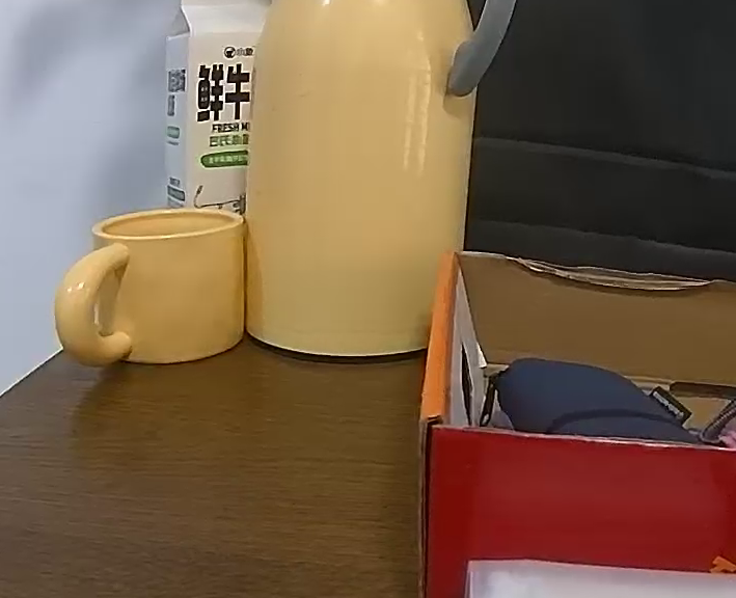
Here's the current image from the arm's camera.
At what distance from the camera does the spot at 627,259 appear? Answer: 56 centimetres
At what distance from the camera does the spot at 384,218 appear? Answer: 44 centimetres
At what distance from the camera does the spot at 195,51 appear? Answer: 51 centimetres
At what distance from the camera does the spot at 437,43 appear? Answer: 43 centimetres
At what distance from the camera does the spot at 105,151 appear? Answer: 73 centimetres
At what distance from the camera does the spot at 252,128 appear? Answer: 47 centimetres
